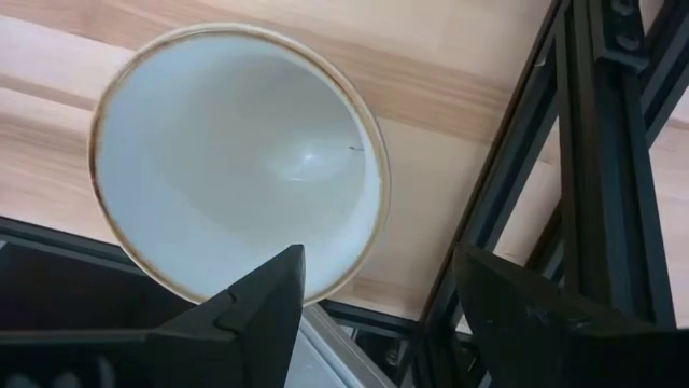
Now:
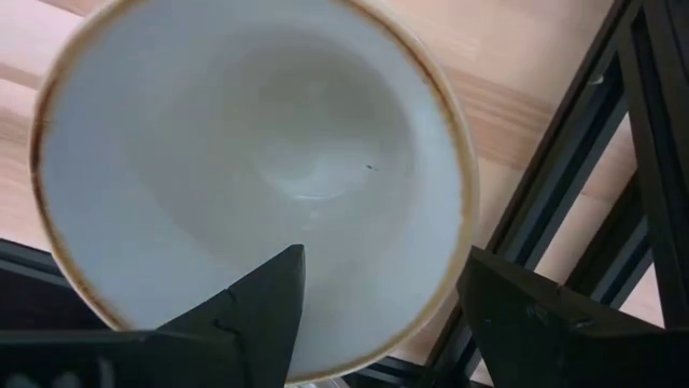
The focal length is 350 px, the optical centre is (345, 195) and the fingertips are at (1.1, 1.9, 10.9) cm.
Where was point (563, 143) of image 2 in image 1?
[516, 126]
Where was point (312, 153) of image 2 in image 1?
[302, 143]
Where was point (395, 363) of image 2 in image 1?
[392, 320]
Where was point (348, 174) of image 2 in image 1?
[334, 155]
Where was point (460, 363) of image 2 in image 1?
[446, 314]
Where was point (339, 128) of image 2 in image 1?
[322, 121]
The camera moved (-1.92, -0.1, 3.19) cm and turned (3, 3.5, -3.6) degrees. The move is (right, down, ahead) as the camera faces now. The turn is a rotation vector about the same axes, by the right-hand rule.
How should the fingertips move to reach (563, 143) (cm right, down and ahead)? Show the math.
In image 1: (516, 126)
Lens distortion: small
Corrected for the turn = (516, 126) rotated by (-3, -3.5, 3.6) degrees = (492, 156)
Shift in x = 492 - 563 = -71 px
Pixels from centre = 492 - 345 = 147 px
Depth = (focal length * move right - pixels from centre * move ahead) / shift = (350 * (-1.92) - 147 * 3.19) / (-71) = (-672 - 468.93) / (-71) = -1140.93 / (-71) = 16.1 cm
Right of the camera = (x - centre x) * depth / focal length = (563 - 345) * 16.1 / 350 = 10.0 cm
Down from the camera = (y - centre y) * depth / focal length = (143 - 195) * 16.1 / 350 = -2.4 cm
From the fingertips = (right, down, depth) - fingertips = (10.0, -2.4, 16.1) - (1.1, 1.9, 10.9) = (8.9, -4.3, 5.2) cm
Between the fingers? no
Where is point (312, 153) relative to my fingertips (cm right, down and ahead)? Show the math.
In image 1: (302, 143)
Lens distortion: small
Corrected for the turn = (302, 143) rotated by (-3, -3.5, 3.6) degrees = (283, 158)
Shift in x = 283 - 312 = -29 px
Pixels from centre = 283 - 345 = -62 px
Depth = (focal length * move right - pixels from centre * move ahead) / shift = (350 * (-1.92) - (-62) * 3.19) / (-29) = (-672 - (-197.78)) / (-29) = -474.22 / (-29) = 16.4 cm
Right of the camera = (x - centre x) * depth / focal length = (312 - 345) * 16.4 / 350 = -1.5 cm
Down from the camera = (y - centre y) * depth / focal length = (153 - 195) * 16.4 / 350 = -2.0 cm
From the fingertips = (right, down, depth) - fingertips = (-1.5, -2.0, 16.4) - (1.1, 1.9, 10.9) = (-2.6, -3.9, 5.5) cm
Between the fingers? no
